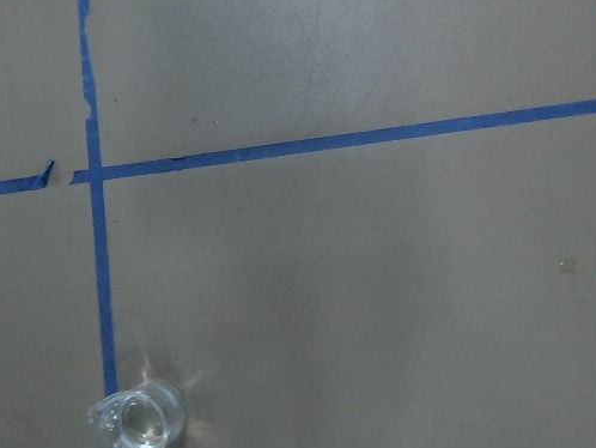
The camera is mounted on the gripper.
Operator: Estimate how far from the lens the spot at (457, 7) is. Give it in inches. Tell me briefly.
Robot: Its depth is about 16.6 in.
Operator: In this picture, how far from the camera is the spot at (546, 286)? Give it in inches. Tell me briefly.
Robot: That's 15.5 in.
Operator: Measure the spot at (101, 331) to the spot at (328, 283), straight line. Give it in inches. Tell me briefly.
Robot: ~6.8 in
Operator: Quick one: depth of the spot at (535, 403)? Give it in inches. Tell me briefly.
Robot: 15.1 in.
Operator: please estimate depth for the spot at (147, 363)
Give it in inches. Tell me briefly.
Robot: About 15.9 in from the camera.
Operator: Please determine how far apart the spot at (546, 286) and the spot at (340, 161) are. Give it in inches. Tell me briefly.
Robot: 6.7 in
